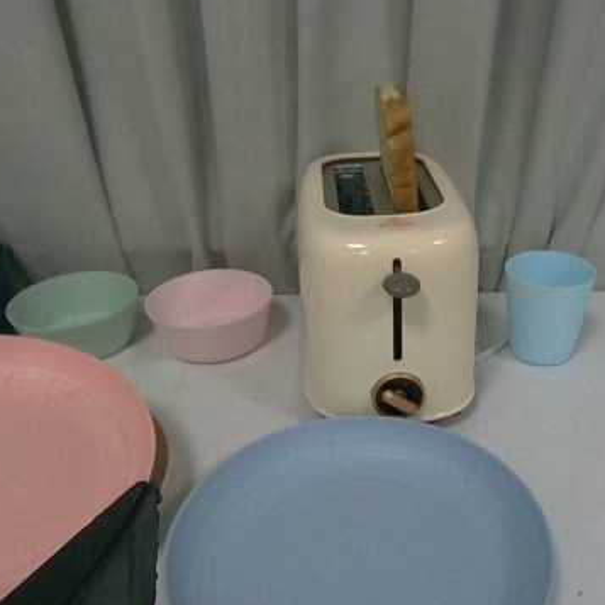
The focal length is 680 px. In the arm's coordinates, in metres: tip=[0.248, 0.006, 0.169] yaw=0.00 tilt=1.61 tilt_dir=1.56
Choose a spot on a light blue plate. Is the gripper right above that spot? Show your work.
Light blue plate: at (358, 566)
Going straight down, the gripper lands: below the image
Error right in the image ≈ -0.012 m
Error up in the image ≈ 0.215 m
Image right, in the arm's axes = (cos(yaw), sin(yaw)) = (cos(0.00), sin(0.00)) = (1.000, 0.000)
Image up, in the arm's axes = (-sin(yaw), cos(yaw)) = (0.000, 1.000)
Move = error right · image right + error up · image up = -0.012 · (1.000, 0.000) + 0.215 · (0.000, 1.000) = (-0.012, 0.215) m
New position = tip + move = (0.248, 0.006) + (-0.012, 0.215) = (0.236, 0.221) m
Length of the move = √((-0.012)² + 0.215²) = 0.215 m
Lined up (within 0.02 m)? 0.215 ≥ 0.02, so no
